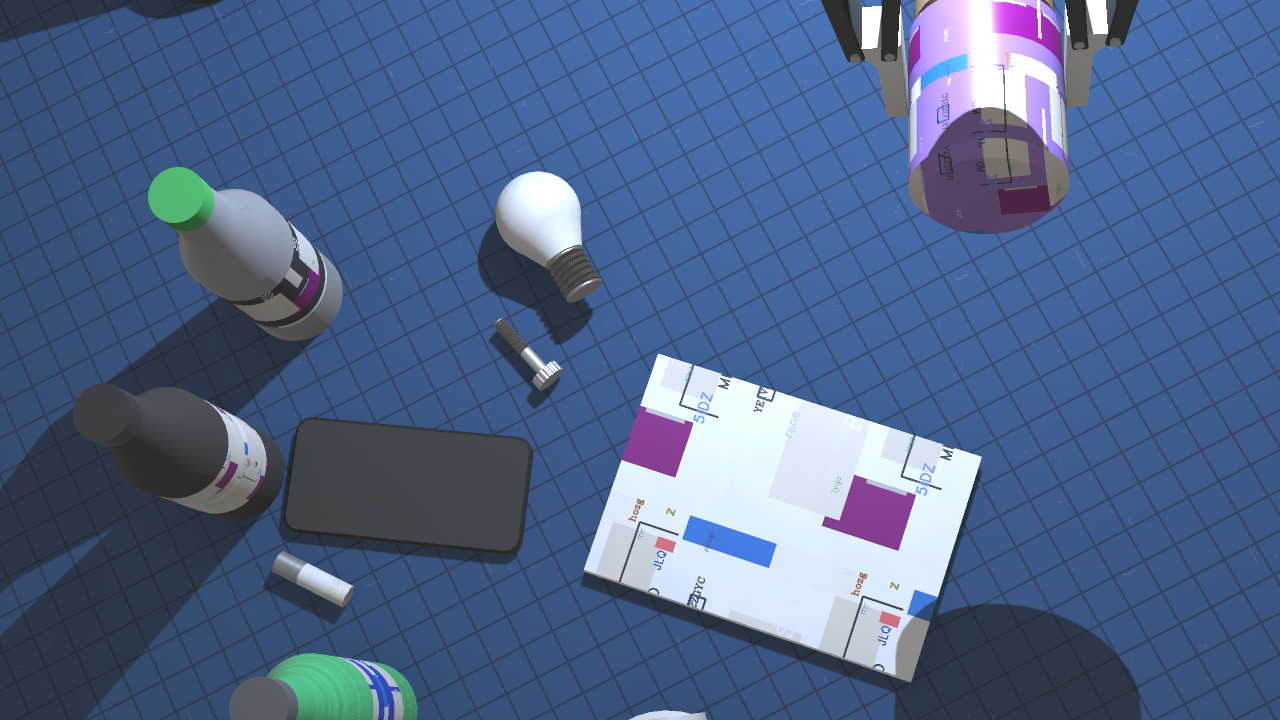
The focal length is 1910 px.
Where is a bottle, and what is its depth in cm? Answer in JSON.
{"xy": [184, 449], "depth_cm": 103.3}
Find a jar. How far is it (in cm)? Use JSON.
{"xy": [986, 113], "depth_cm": 82.7}
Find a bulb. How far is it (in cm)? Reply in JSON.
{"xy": [547, 230], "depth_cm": 115.6}
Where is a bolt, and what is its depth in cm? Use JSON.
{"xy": [530, 357], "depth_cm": 117.6}
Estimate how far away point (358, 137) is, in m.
1.229
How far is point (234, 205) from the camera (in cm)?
104.1
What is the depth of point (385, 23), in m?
1.242
